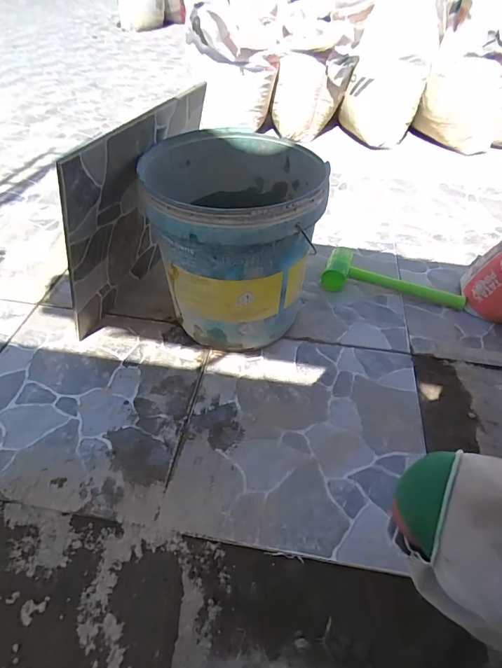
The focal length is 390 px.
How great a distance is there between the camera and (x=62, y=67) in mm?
1899

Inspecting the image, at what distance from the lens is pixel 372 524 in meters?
0.57

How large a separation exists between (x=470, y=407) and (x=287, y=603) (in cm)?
46.1

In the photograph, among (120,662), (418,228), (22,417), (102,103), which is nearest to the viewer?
(120,662)

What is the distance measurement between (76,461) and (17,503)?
95 millimetres

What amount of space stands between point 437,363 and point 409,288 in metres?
0.21

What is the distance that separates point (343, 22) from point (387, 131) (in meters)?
0.40

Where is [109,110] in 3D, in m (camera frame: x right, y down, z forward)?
(-0.570, -0.899, 1.572)

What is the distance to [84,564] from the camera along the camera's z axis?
1.751 feet

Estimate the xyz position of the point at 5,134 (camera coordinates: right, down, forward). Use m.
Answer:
(-0.887, -0.725, 1.418)

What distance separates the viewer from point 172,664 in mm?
471

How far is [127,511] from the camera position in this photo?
576 mm

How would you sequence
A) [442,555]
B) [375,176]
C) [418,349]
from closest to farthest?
[442,555] < [418,349] < [375,176]

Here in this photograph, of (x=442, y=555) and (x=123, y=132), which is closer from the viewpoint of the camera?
(x=442, y=555)

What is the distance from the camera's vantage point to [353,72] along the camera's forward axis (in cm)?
133.4

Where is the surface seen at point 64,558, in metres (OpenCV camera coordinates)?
(-0.255, 0.308, 0.537)

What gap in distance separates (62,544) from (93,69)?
210.9 cm

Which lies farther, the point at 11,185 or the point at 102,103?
the point at 102,103

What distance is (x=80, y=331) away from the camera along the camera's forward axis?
2.603 ft

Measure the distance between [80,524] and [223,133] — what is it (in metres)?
0.69

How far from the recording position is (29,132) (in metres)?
1.45

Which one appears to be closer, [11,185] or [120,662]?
[120,662]

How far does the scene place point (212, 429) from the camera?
2.195ft
